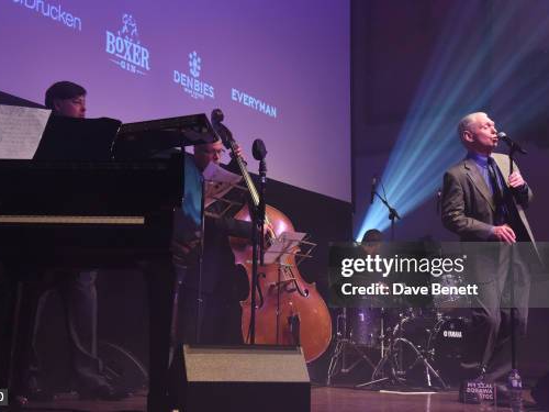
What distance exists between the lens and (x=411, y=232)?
8648mm

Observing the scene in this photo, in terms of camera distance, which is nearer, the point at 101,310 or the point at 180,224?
the point at 180,224

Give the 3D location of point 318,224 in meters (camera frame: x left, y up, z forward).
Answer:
(-0.50, -0.21, 8.16)

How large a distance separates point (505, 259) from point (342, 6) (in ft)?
16.2

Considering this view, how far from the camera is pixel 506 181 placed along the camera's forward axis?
443 centimetres

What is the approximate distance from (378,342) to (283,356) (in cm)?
377

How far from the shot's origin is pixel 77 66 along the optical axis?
4.59 meters

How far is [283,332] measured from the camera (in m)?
5.38

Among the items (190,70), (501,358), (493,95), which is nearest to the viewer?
(190,70)

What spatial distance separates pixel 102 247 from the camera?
9.36 ft

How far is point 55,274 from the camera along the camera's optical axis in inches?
144

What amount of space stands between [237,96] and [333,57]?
2.26 m

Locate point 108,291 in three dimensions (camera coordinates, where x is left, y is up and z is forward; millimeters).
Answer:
(1087, -560, 4772)

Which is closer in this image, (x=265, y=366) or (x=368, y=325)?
(x=265, y=366)

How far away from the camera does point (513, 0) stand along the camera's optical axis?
26.7 ft

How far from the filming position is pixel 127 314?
4.77m

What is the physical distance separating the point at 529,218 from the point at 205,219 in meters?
4.52

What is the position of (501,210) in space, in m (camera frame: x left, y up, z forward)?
(-1.39, -0.03, 4.51)

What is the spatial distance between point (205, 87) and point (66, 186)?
297cm

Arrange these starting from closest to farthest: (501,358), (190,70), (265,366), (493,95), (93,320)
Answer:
1. (265,366)
2. (93,320)
3. (190,70)
4. (501,358)
5. (493,95)

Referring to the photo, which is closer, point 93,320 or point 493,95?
point 93,320

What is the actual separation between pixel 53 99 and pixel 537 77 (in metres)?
5.72

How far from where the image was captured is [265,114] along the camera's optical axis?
6761 mm
